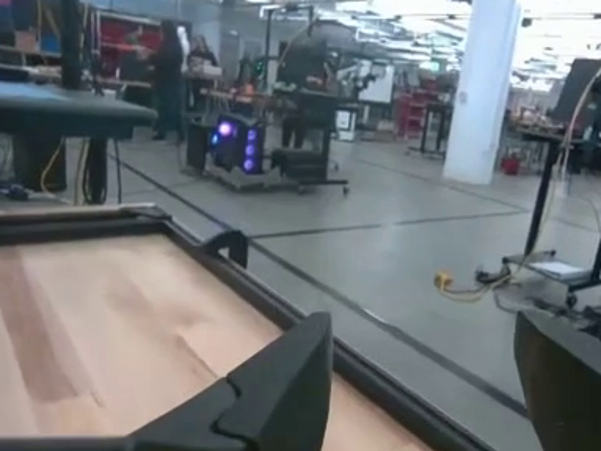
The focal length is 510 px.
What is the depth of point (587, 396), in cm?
7.5
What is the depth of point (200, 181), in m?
5.083
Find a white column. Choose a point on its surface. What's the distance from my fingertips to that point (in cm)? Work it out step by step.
Where the fingertips would meet: at (423, 328), depth ≈ 10.9 cm
White column: at (480, 82), depth ≈ 535.6 cm
Ahead = object depth - fingertip depth = 535.6 - 10.9 = 524.7 cm
Right of the fingertips ≈ 111.3 cm
Down from the fingertips ≈ -168.6 cm
Total distance = sqrt(ahead^2 + right^2 + down^2) = sqrt(524.7^2 + 111.3^2 + (-168.6)^2) = 562.2 cm
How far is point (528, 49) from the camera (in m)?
5.315
